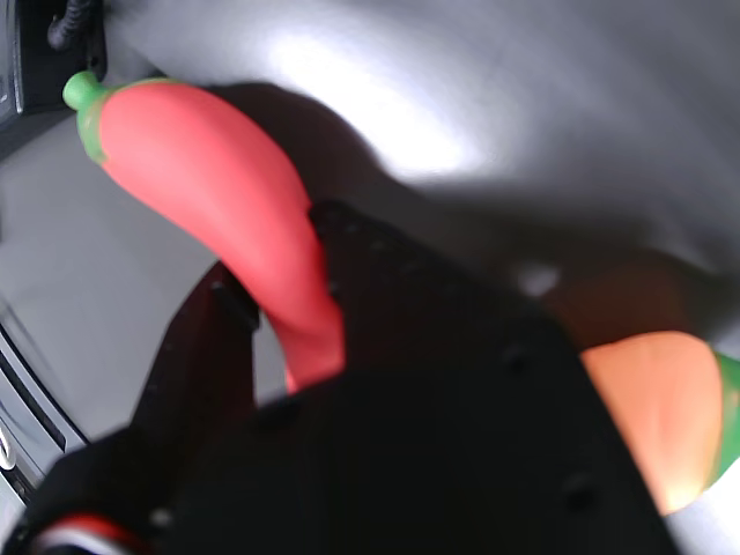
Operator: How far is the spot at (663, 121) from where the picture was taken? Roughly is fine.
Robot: roughly 61 mm
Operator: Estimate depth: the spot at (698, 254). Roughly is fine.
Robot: roughly 70 mm
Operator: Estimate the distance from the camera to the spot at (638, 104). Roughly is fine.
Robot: roughly 61 mm
